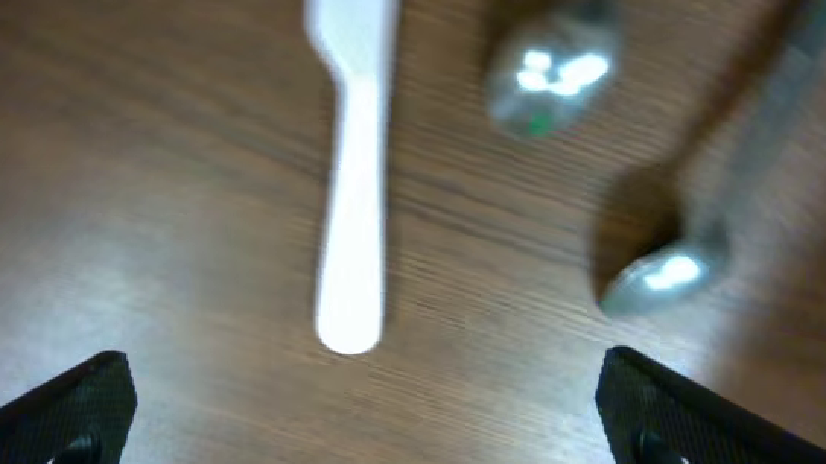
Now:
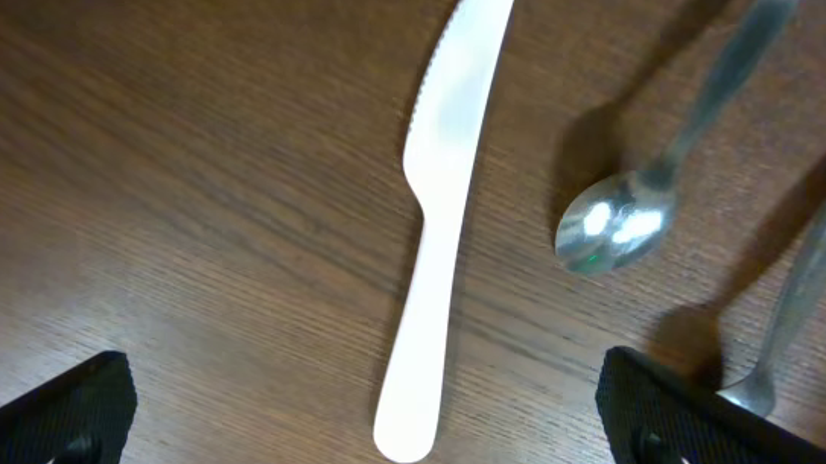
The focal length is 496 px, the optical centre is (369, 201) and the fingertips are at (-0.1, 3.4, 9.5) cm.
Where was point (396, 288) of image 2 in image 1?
[323, 172]
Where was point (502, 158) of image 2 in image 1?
[424, 11]
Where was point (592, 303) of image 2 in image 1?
[538, 170]
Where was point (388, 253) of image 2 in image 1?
[314, 135]
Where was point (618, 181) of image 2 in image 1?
[551, 26]
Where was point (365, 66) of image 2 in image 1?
out of view
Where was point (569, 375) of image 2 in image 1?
[519, 251]
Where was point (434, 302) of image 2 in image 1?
[365, 184]
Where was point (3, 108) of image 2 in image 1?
out of view
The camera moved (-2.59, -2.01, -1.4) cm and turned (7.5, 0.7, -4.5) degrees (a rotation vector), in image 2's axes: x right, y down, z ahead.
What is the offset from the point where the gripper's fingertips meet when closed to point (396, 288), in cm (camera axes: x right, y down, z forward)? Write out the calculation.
In image 1: (323, 172)
Lens distortion: small
With the camera's turn undone = (323, 172) rotated by (-7.5, -0.7, 4.5) degrees = (317, 233)
Disparity in x = 317 - 396 = -79 px
Pixels from centre = 317 - 369 = -52 px
Depth = (focal length * move right - pixels from centre * move ahead) / disparity = (496 * (-2.59) - (-52) * (-1.4)) / (-79) = (-1284.64 - 72.8) / (-79) = -1357.44 / (-79) = 17.2 cm
Right of the camera = (x - centre x) * depth / focal length = (396 - 369) * 17.2 / 496 = 0.9 cm
Down from the camera = (y - centre y) * depth / focal length = (288 - 201) * 17.2 / 496 = 3.0 cm
From the fingertips = (right, down, depth) - fingertips = (0.9, 3.0, 17.2) - (-0.1, 3.4, 9.5) = (1.0, -0.4, 7.7) cm
Between the fingers? no
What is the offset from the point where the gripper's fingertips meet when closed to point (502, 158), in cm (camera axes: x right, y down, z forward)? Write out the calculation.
In image 1: (424, 11)
Lens distortion: small
With the camera's turn undone = (424, 11) rotated by (-7.5, -0.7, 4.5) degrees = (427, 87)
Disparity in x = 427 - 502 = -75 px
Pixels from centre = 427 - 369 = 58 px
Depth = (focal length * move right - pixels from centre * move ahead) / disparity = (496 * (-2.59) - 58 * (-1.4)) / (-75) = (-1284.64 - (-81.2)) / (-75) = -1203.44 / (-75) = 16.0 cm
Right of the camera = (x - centre x) * depth / focal length = (502 - 369) * 16.0 / 496 = 4.3 cm
Down from the camera = (y - centre y) * depth / focal length = (158 - 201) * 16.0 / 496 = -1.4 cm
From the fingertips = (right, down, depth) - fingertips = (4.3, -1.4, 16.0) - (-0.1, 3.4, 9.5) = (4.4, -4.8, 6.5) cm
Between the fingers? no
